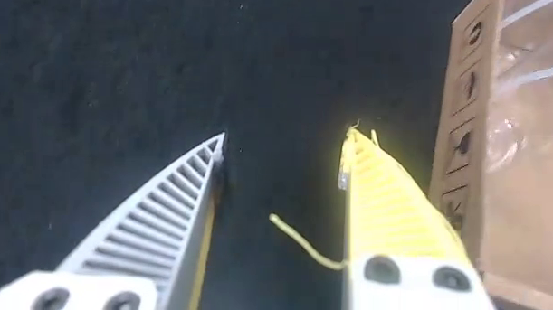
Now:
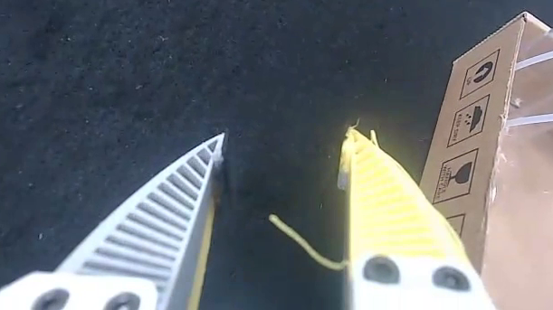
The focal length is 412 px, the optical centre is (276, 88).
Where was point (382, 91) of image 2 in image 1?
[381, 73]
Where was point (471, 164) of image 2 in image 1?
[469, 133]
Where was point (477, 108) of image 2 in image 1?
[472, 73]
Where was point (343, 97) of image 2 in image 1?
[342, 88]
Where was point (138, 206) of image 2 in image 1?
on the gripper
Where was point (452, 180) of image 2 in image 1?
[457, 150]
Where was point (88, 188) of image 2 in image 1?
hidden
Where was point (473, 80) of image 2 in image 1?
[469, 43]
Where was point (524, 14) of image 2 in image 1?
out of view
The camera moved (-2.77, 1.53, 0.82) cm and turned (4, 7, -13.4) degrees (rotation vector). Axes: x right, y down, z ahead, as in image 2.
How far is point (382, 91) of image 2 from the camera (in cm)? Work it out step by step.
Match in image 1: (381, 73)
Lens distortion: small
Corrected for the turn = (381, 73) rotated by (-4, -7, 13.4) degrees = (327, 120)
Shift in x = 327 - 382 = -55 px
Pixels from centre = 327 - 276 = 51 px
Depth = (focal length * move right - pixels from centre * move ahead) / shift = (412 * (-2.77) - 51 * 0.82) / (-55) = (-1141.24 - 41.82) / (-55) = -1183.06 / (-55) = 21.5 cm
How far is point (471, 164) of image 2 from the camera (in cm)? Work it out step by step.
Match in image 1: (469, 133)
Lens distortion: small
Corrected for the turn = (469, 133) rotated by (-4, -7, 13.4) degrees = (395, 196)
Shift in x = 395 - 471 = -76 px
Pixels from centre = 395 - 276 = 119 px
Depth = (focal length * move right - pixels from centre * move ahead) / shift = (412 * (-2.77) - 119 * 0.82) / (-76) = (-1141.24 - 97.58) / (-76) = -1238.82 / (-76) = 16.3 cm
